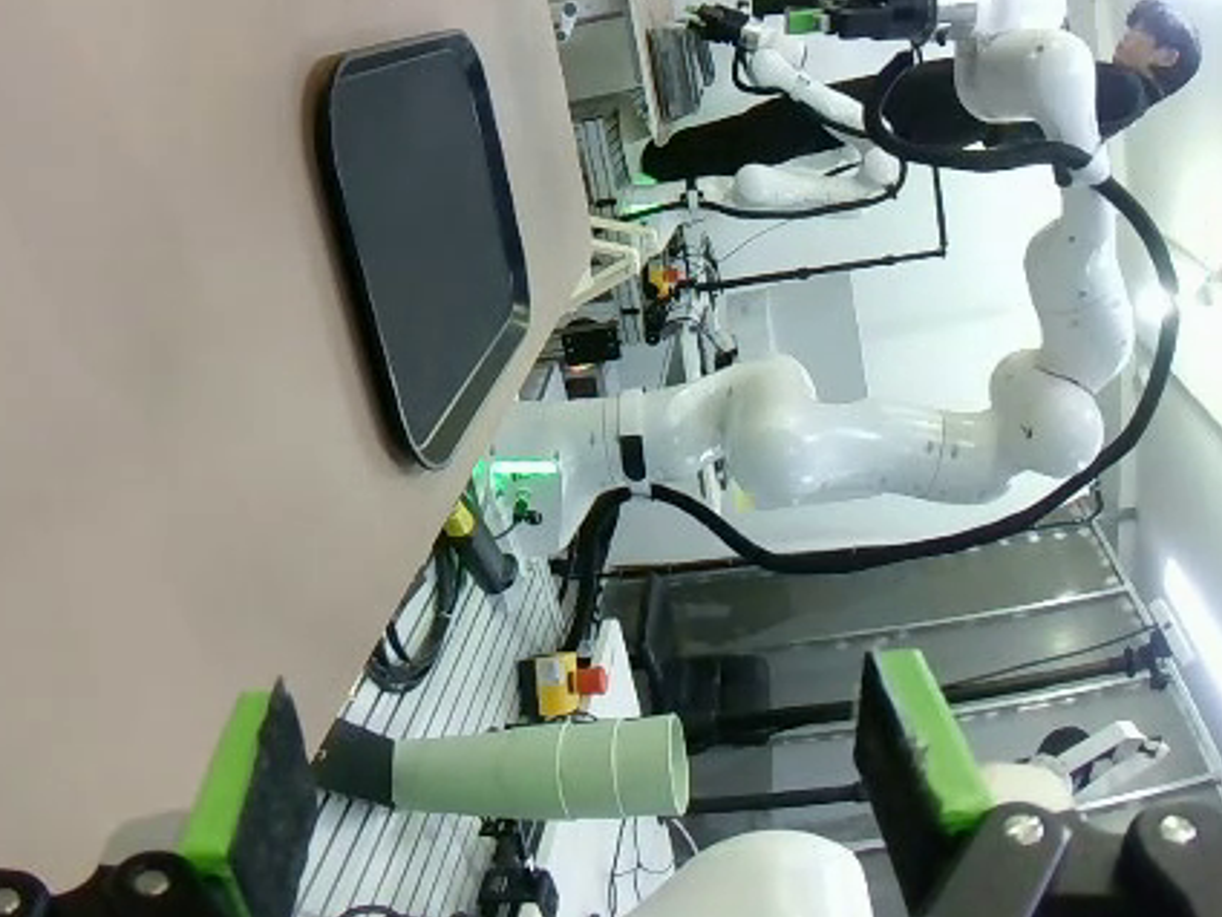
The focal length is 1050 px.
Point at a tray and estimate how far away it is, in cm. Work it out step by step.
Location: (410, 148)
Opposite edges: (386, 47), (469, 422)
Size in the image = √((469 - 386)² + (422 - 47)²) = 384 px
Physical size ≈ 27.1 cm
Distance from the camera = focal length × physical size / size in the image = 1050 × 27.1 / 384 = 74.1 cm
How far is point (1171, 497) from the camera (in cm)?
327.7
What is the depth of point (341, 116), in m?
0.60
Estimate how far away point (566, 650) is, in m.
1.33
